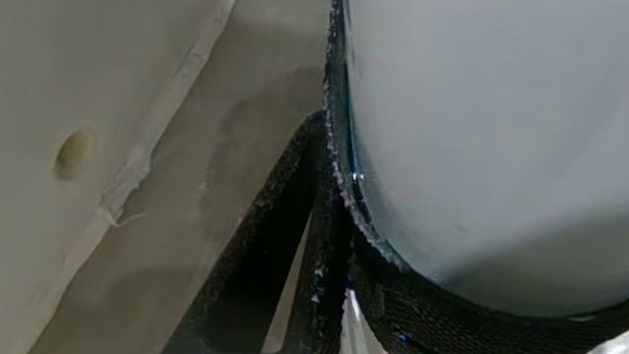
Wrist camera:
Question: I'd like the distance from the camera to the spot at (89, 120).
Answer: 265 millimetres

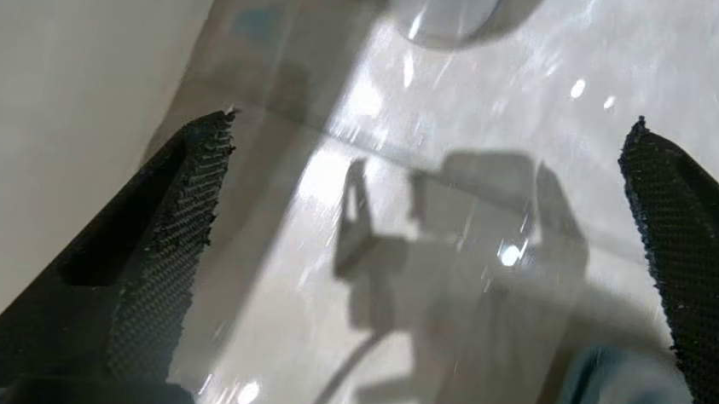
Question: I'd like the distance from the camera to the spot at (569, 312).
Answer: 310 millimetres

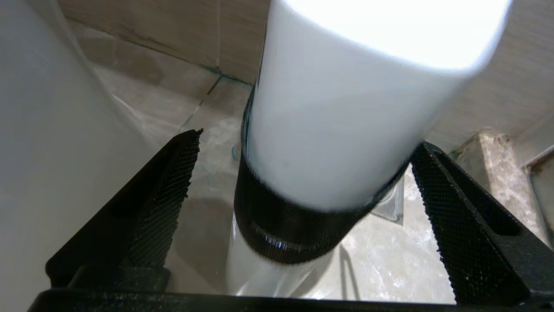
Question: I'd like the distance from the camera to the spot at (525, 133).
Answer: 316 millimetres

